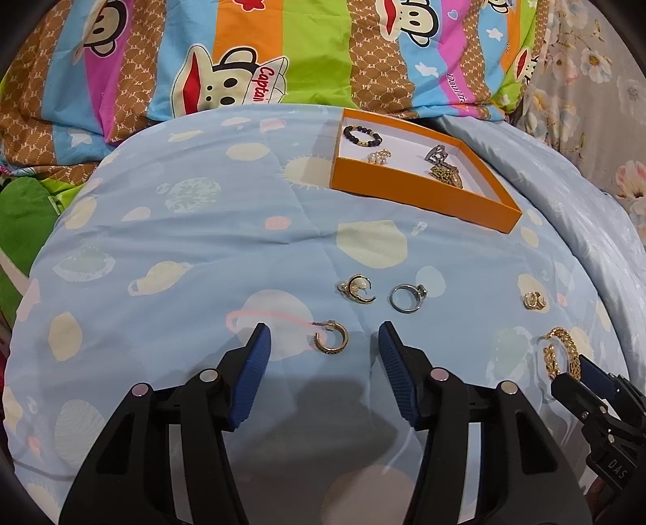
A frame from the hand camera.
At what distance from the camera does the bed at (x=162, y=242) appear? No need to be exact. The depth is 15 cm.
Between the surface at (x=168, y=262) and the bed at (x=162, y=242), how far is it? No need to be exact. Approximately 2 cm.
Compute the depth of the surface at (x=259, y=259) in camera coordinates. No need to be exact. That's 15 cm.
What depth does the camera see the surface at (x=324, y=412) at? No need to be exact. Roughly 10 cm.
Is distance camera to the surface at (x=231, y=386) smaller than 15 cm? yes
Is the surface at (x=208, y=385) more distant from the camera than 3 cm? yes
